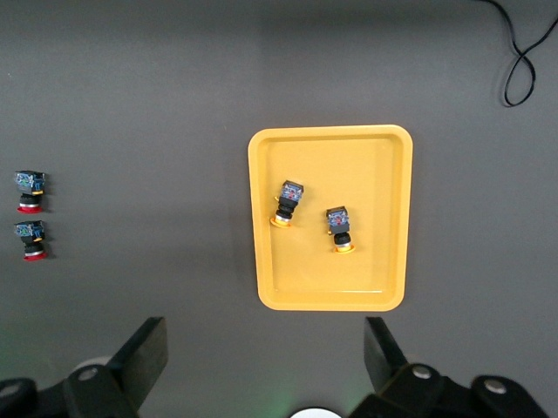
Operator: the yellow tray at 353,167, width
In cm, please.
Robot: 26.4
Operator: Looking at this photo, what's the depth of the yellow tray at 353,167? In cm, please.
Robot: 57.8
